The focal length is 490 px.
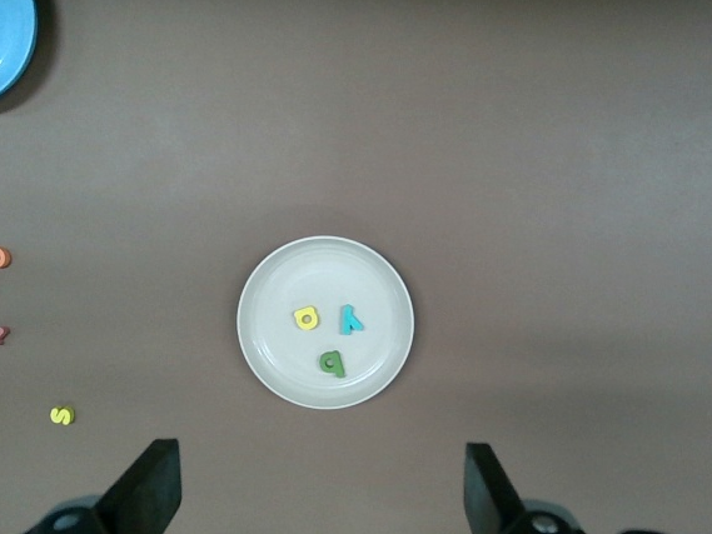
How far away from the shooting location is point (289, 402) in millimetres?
579

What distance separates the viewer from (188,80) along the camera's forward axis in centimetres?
55.1

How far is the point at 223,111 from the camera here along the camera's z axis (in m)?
0.553

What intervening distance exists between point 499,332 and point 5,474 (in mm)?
640

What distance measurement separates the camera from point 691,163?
536mm

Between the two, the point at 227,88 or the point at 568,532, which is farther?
the point at 227,88

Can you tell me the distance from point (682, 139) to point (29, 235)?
0.760 m

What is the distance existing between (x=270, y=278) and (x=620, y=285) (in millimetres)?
400

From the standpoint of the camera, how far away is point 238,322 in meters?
0.543

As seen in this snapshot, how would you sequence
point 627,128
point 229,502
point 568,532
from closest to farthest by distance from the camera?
point 568,532 < point 627,128 < point 229,502

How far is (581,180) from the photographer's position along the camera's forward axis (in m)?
0.543

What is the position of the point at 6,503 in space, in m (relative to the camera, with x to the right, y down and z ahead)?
(-0.445, 0.301, 0.607)

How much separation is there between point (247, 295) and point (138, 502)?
431 millimetres

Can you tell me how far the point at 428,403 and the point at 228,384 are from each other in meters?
0.241

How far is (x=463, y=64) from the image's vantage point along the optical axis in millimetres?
537

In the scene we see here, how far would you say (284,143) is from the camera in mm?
553

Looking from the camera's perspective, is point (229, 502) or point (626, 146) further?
point (229, 502)

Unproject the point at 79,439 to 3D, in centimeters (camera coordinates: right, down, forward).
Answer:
(-34.4, 21.5, 59.5)

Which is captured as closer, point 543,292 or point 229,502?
point 543,292

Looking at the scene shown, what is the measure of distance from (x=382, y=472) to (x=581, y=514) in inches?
9.72

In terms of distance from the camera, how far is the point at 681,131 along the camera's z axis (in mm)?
534

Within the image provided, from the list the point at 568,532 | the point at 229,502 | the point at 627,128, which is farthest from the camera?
the point at 229,502

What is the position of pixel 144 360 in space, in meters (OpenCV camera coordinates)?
(-0.256, 0.114, 0.582)
